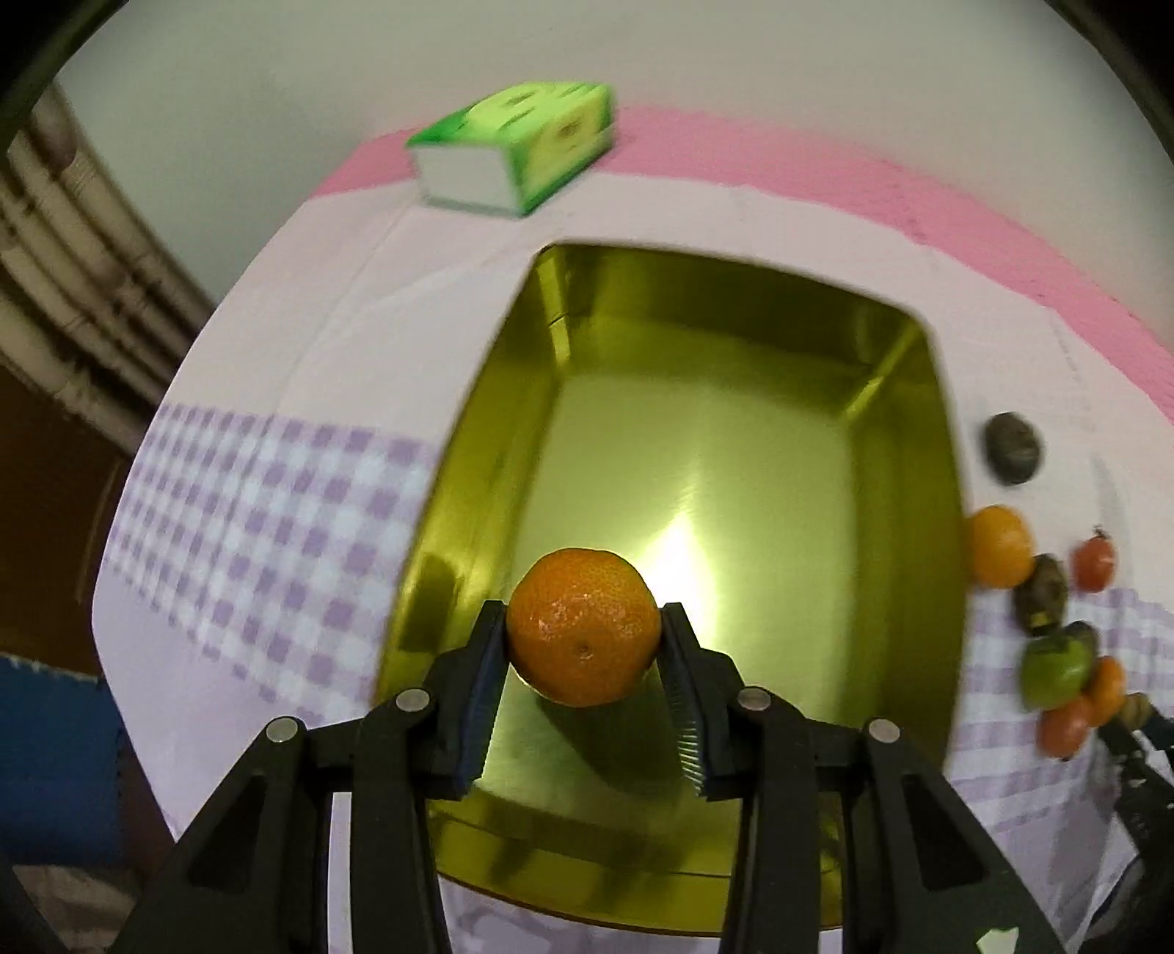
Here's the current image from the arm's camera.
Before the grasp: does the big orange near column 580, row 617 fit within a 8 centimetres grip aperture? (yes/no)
yes
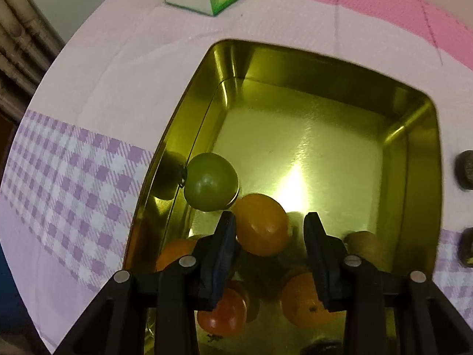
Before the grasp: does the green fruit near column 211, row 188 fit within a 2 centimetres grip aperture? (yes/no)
no
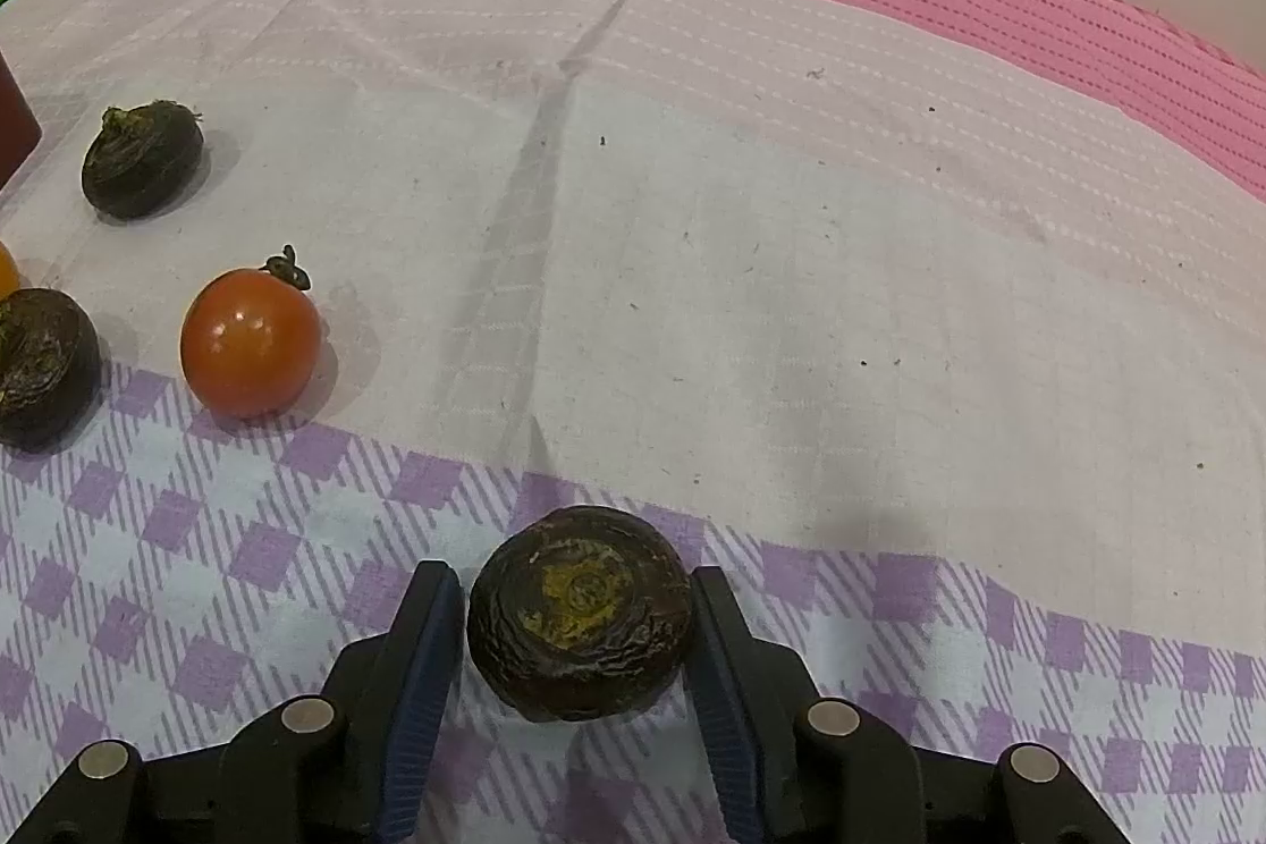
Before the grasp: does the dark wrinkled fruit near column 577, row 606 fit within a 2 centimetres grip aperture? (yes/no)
no
